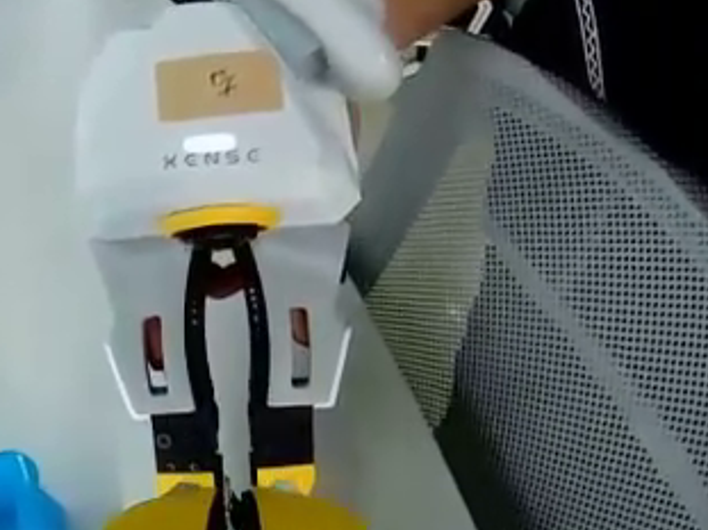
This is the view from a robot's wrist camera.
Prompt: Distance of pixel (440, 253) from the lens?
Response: about 0.305 meters

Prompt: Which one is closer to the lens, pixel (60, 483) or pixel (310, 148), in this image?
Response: pixel (310, 148)

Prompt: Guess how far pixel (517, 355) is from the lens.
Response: about 0.262 meters

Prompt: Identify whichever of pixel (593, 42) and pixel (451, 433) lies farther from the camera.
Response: pixel (451, 433)

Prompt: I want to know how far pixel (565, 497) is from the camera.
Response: about 0.211 meters

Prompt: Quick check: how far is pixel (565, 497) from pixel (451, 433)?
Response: about 0.088 meters

